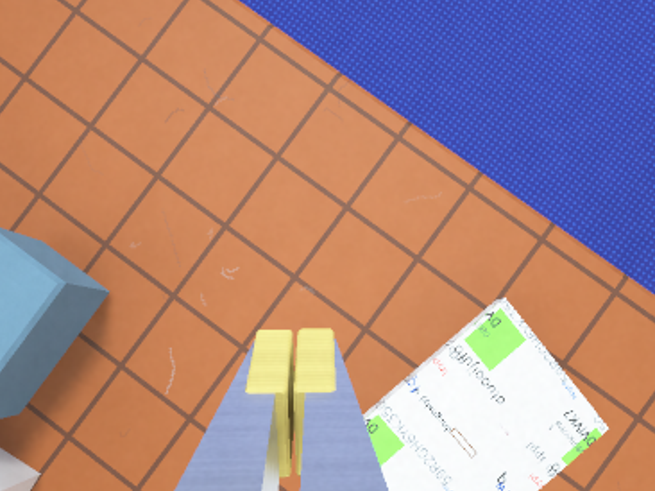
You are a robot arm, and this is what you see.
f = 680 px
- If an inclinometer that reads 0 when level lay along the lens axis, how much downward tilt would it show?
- approximately 82 degrees
